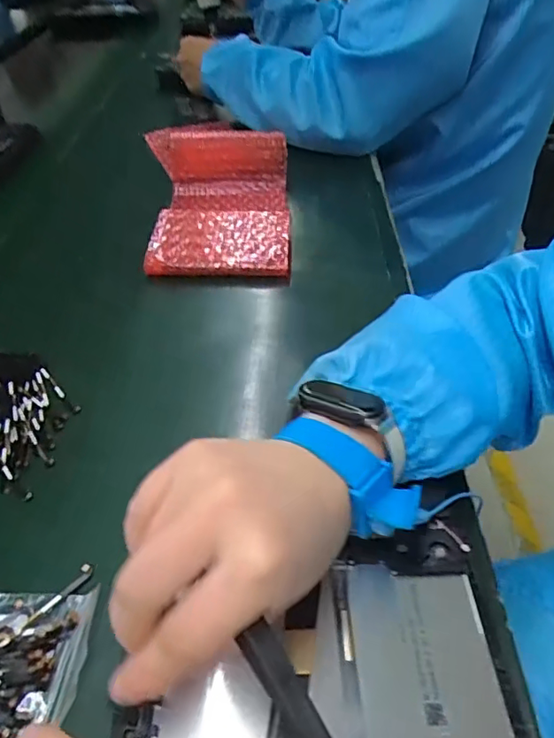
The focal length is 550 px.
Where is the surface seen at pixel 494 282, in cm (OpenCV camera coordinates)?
(13.1, -5.2, 33.2)

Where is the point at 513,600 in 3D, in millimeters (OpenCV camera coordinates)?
(182, 178, 422)

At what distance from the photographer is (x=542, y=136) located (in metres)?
0.758

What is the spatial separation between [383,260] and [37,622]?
387mm

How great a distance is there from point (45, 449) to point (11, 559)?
0.242 ft

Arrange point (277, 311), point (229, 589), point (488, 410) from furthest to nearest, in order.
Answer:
point (277, 311) > point (488, 410) > point (229, 589)

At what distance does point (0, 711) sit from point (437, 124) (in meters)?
0.697

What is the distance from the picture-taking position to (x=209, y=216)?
20.27 inches

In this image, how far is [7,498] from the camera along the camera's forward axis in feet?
1.045

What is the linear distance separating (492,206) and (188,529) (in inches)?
29.56

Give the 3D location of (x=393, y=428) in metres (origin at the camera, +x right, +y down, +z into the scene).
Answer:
(0.054, 0.028, 0.254)

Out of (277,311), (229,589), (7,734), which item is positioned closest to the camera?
(229,589)

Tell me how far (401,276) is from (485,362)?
0.203 meters

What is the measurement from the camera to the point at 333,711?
0.214 meters

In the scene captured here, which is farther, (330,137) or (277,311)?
(330,137)

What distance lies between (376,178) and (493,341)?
385 mm

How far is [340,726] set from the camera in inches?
8.29

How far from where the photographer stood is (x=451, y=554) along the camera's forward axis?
0.846ft

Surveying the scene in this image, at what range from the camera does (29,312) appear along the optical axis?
0.470 m

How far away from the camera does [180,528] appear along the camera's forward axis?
0.622 ft

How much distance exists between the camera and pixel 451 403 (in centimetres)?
26.6

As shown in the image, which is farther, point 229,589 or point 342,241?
point 342,241

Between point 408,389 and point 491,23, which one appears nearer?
point 408,389
